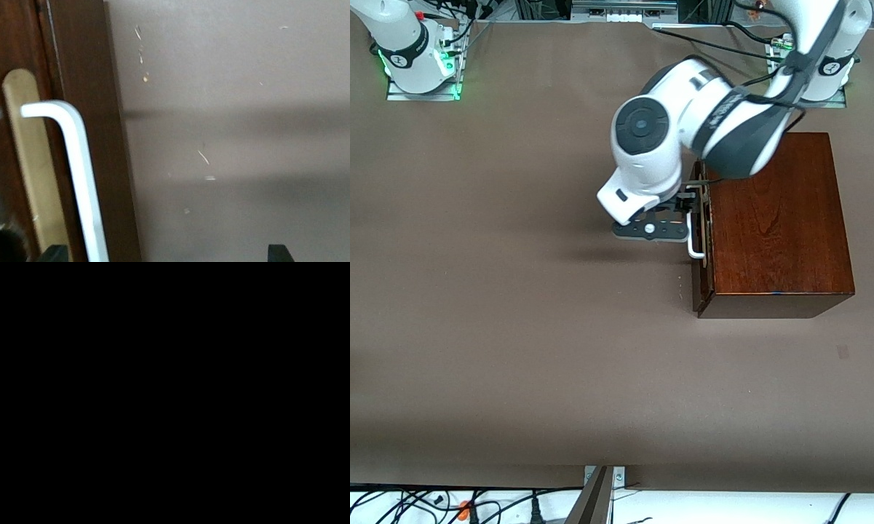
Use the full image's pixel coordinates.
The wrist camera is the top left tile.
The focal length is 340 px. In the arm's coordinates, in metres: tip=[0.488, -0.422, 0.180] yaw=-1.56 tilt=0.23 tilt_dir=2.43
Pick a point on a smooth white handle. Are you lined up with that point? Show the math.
Smooth white handle: pixel (82, 200)
Going straight down, the gripper lands at: (209, 136)
Error right in the picture ≈ -0.063 m
Error up in the picture ≈ 0.004 m
Picture right, in the arm's axes = (cos(yaw), sin(yaw)) = (cos(-1.56), sin(-1.56)) = (0.011, -1.000)
Picture up, in the arm's axes = (-sin(yaw), cos(yaw)) = (1.000, 0.011)
Move = error right · picture right + error up · picture up = -0.063 · (0.011, -1.000) + 0.004 · (1.000, 0.011) = (0.003, 0.063) m
Target = tip + move = (0.488, -0.422) + (0.003, 0.063) = (0.491, -0.359) m
Distance to move = √(0.003² + 0.063²) = 0.063 m
Lined up (within 0.02 m)? 0.063 ≥ 0.02, so no
